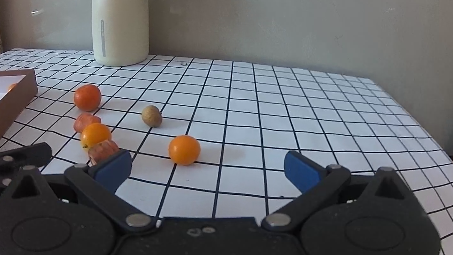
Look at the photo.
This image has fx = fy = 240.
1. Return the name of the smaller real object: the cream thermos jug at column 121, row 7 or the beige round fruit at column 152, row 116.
The beige round fruit.
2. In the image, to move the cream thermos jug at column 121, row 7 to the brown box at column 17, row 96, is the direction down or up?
Down.
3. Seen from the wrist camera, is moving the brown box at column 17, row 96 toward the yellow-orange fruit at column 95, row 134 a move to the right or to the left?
Right.
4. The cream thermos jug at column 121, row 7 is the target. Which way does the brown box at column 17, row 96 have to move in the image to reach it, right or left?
Right.
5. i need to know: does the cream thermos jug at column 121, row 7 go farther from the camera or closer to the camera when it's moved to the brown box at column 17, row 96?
Closer.
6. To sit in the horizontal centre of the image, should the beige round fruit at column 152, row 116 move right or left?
Right.
